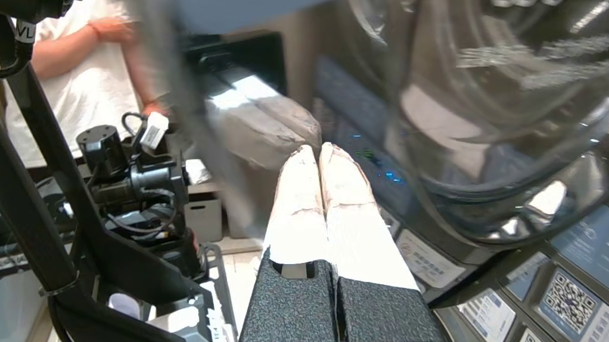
Guess how far the person at column 82, row 70 is from the lens. approximately 108.8 centimetres
Calculate the distance from the spot at column 602, row 310 to the person at column 82, row 70. approximately 126.3 centimetres
Please verify whether the lens is less than 30 centimetres from the spot at column 465, row 329. nope
